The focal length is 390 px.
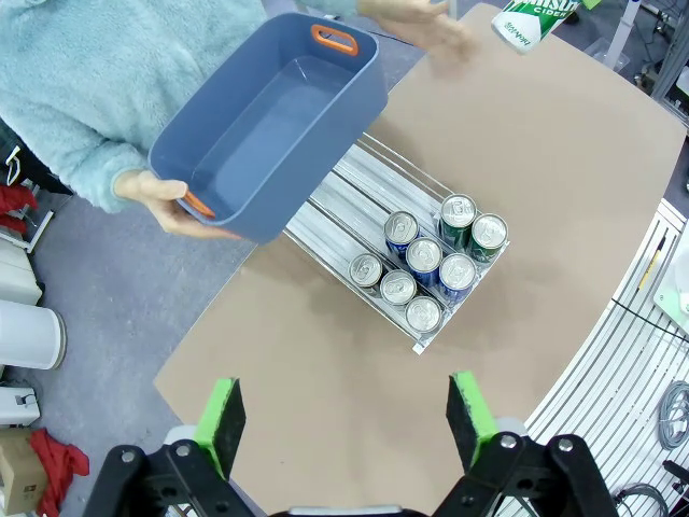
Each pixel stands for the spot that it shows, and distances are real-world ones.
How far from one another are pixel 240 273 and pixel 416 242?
0.379 m

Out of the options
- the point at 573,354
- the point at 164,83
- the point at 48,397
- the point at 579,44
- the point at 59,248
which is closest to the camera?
the point at 164,83

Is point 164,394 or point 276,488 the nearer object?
point 276,488

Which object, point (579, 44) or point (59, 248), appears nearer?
point (579, 44)

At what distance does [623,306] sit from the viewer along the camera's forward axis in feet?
2.247

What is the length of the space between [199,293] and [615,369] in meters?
1.698

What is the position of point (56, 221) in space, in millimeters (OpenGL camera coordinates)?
(-2036, 285, -2180)

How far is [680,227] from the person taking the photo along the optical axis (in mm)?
680

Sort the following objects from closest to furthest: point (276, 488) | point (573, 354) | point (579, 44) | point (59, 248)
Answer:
point (573, 354)
point (276, 488)
point (579, 44)
point (59, 248)

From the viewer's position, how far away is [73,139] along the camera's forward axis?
485mm

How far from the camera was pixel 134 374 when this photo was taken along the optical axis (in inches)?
69.18

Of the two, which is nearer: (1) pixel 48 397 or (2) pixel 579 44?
(2) pixel 579 44

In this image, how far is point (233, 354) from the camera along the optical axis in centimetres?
71.9

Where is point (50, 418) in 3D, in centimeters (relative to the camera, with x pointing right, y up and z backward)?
(-192.4, -101.8, -184.0)

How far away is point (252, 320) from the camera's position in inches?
28.56

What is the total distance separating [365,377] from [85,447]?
6.922 ft

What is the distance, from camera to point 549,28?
11.91 inches

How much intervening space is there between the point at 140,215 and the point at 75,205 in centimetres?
69.8

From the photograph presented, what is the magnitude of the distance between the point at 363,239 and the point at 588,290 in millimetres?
423

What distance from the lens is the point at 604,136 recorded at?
63.7 cm

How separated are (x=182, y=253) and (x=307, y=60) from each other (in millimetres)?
1550

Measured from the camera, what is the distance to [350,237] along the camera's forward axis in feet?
2.336

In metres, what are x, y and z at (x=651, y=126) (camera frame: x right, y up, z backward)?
(0.664, 0.293, -0.614)
